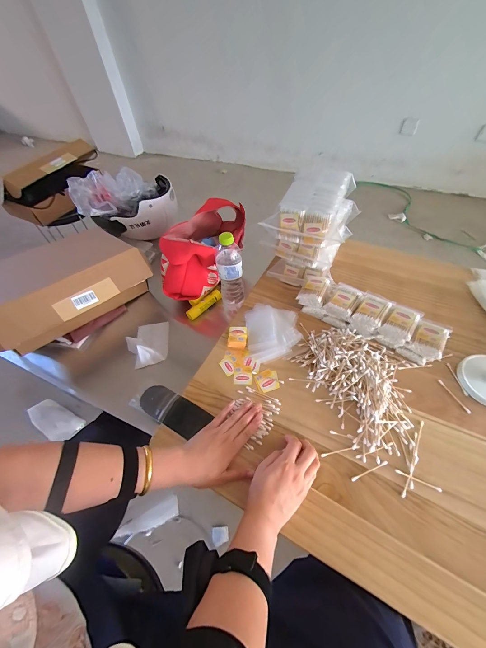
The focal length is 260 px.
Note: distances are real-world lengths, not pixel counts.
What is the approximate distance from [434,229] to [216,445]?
6.133 feet

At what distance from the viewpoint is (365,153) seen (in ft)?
6.666

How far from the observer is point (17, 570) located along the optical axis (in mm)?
148

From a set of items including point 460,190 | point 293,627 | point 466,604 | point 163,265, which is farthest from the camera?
point 460,190

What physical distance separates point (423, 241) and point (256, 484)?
1796 mm

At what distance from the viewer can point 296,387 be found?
21.19 inches

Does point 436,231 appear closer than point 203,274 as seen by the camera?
No

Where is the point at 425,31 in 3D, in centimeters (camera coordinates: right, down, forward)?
(99.0, -158.5, 140.6)

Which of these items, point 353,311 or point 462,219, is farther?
point 462,219

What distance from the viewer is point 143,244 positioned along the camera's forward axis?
3.076 ft

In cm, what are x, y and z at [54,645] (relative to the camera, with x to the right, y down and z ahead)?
(-15.3, 26.2, 21.1)

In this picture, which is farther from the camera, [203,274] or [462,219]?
[462,219]

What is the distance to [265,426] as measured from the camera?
0.495 m

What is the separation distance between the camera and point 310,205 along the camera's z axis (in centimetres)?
53.3

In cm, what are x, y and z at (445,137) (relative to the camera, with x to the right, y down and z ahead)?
(137.2, -126.5, 175.4)

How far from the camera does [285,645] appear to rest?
29.9cm

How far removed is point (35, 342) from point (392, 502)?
769mm

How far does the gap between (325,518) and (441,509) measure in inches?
7.17

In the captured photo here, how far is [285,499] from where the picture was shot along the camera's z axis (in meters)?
0.393

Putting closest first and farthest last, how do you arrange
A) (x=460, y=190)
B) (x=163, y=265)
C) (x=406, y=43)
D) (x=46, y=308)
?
(x=46, y=308) < (x=163, y=265) < (x=406, y=43) < (x=460, y=190)

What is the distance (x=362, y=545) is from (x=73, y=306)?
0.720 meters

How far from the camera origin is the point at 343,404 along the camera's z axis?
504mm

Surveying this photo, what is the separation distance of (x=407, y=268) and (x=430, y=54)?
1685 millimetres
